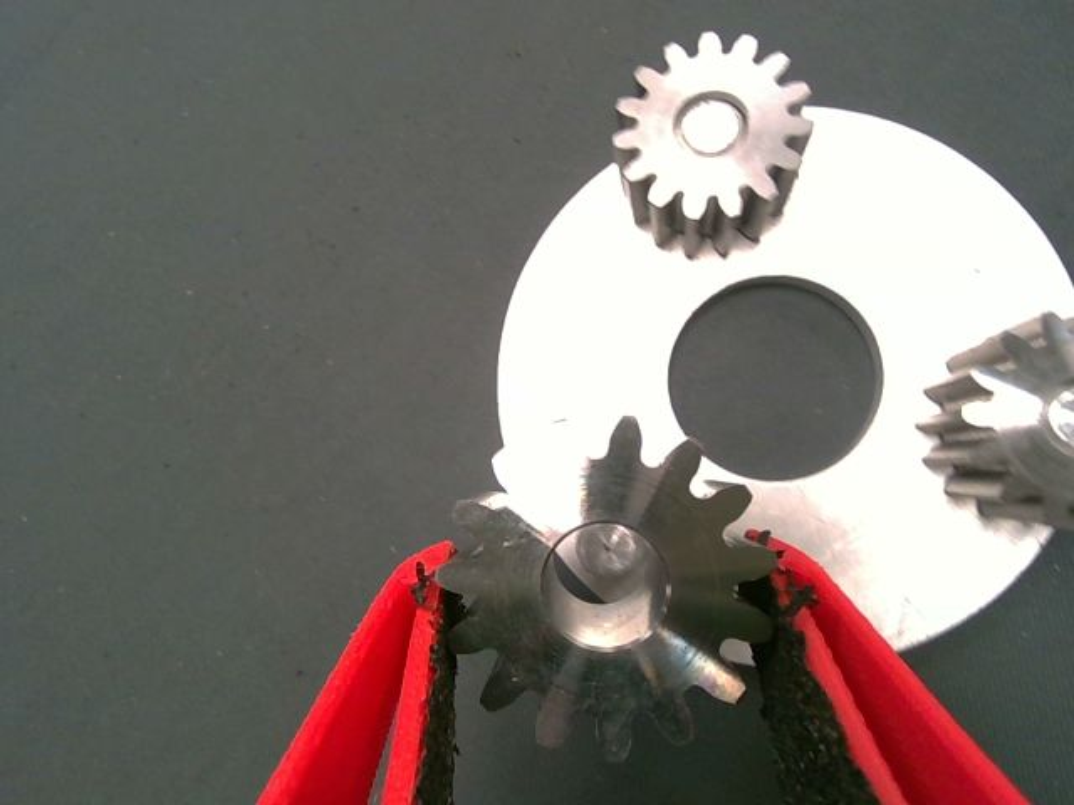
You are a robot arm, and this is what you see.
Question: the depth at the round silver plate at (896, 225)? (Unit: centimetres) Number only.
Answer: 15.9

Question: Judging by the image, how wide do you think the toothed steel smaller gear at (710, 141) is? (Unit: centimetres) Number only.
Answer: 4.2

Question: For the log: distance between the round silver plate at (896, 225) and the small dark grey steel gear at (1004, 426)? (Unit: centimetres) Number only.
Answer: 5.8

